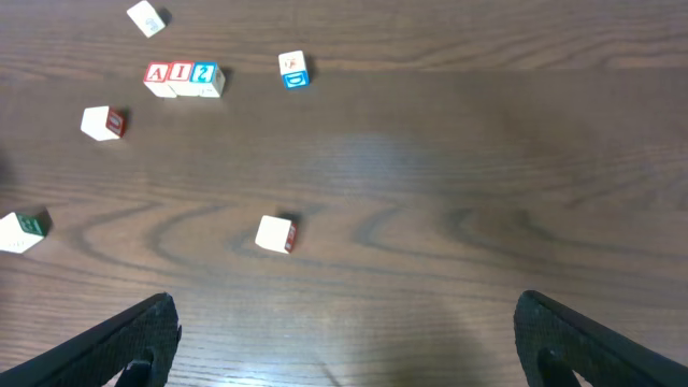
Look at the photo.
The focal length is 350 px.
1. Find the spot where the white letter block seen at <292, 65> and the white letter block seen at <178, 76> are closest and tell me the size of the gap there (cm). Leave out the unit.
11
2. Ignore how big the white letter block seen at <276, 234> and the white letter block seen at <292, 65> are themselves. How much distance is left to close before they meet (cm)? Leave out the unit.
17
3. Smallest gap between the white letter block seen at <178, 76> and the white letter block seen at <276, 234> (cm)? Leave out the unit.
20
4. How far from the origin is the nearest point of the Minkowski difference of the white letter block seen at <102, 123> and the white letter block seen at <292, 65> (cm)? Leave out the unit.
21
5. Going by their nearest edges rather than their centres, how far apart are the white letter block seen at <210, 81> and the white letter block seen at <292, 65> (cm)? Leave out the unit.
8
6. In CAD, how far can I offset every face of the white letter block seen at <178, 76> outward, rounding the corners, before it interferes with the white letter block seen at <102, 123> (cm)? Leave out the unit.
7
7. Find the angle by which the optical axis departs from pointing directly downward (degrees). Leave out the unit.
19
